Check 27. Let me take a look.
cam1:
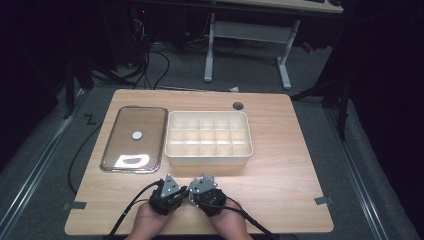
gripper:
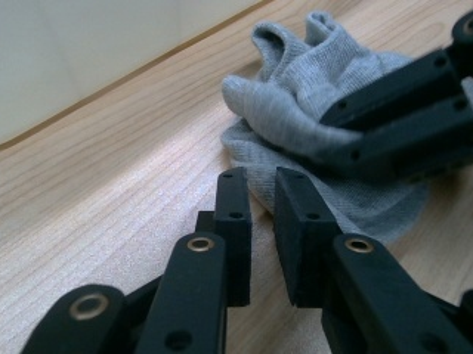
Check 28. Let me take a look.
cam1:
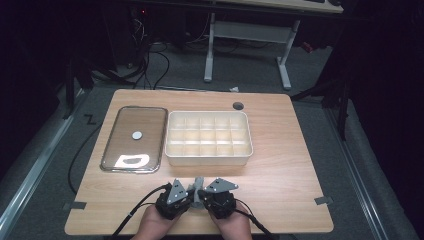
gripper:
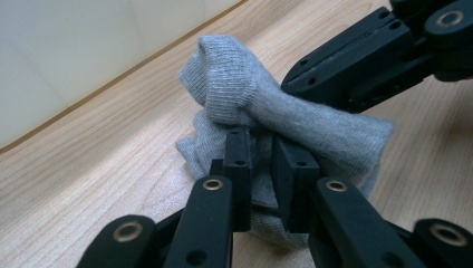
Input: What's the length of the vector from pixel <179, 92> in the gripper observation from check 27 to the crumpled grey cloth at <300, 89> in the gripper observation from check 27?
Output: 65 millimetres.
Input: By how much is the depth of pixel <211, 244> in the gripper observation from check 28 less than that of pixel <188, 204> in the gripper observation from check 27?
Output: 73 millimetres.
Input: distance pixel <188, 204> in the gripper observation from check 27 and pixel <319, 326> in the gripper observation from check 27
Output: 60 millimetres.
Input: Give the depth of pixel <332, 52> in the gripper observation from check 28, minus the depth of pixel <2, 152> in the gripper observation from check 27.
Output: -50 millimetres.
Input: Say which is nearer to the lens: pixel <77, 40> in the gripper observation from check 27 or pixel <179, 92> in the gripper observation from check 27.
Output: Pixel <77, 40> in the gripper observation from check 27.
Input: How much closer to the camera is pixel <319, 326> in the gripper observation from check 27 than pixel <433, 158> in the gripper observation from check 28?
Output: 28 millimetres.
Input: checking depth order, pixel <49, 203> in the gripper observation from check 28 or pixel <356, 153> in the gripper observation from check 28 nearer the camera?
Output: Pixel <356, 153> in the gripper observation from check 28.
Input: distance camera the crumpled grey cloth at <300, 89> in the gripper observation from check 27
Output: 111 millimetres.
